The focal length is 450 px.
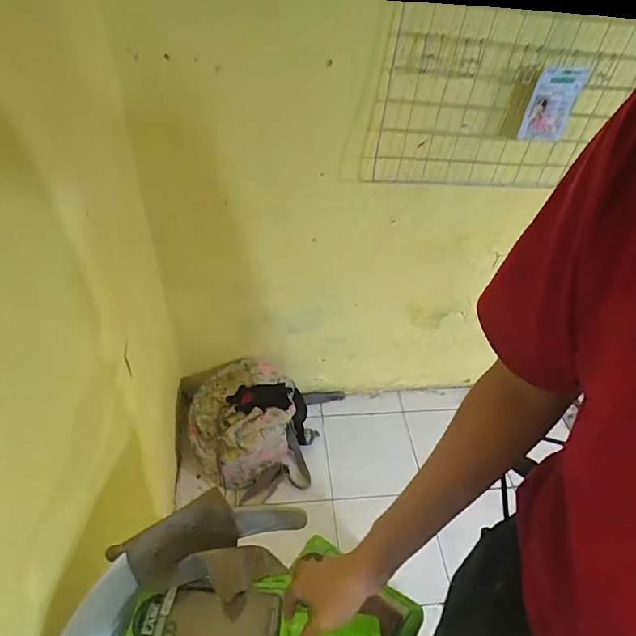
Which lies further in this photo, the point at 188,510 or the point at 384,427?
the point at 384,427

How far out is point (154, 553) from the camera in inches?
24.12

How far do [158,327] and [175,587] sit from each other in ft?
2.804

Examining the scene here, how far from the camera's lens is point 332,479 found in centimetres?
140.4

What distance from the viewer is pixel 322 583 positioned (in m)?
0.459

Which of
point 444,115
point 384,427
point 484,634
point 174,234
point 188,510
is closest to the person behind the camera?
point 484,634

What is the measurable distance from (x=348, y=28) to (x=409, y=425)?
120.6 centimetres

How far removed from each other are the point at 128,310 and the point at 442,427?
1088 millimetres

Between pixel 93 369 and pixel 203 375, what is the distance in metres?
0.703

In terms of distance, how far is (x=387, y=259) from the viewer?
1.249m

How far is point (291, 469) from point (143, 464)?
1.412 feet

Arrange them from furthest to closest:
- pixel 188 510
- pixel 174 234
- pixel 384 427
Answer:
pixel 384 427 > pixel 174 234 > pixel 188 510

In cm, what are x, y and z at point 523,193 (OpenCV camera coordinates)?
(49.9, -30.2, 110.2)

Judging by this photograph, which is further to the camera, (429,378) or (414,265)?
(429,378)

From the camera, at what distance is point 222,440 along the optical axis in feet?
4.221

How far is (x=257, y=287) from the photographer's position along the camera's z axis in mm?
1219

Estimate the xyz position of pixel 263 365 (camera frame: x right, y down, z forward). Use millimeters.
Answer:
(-166, 144, 1374)

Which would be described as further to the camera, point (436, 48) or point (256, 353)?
point (256, 353)

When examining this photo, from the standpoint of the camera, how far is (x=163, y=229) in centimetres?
105.4

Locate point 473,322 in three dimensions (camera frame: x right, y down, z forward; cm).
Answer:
(50.2, 1.4, 145.9)

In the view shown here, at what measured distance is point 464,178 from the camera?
1058 millimetres

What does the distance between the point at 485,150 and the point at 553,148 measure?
16.7 cm

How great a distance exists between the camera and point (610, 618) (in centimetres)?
29.5
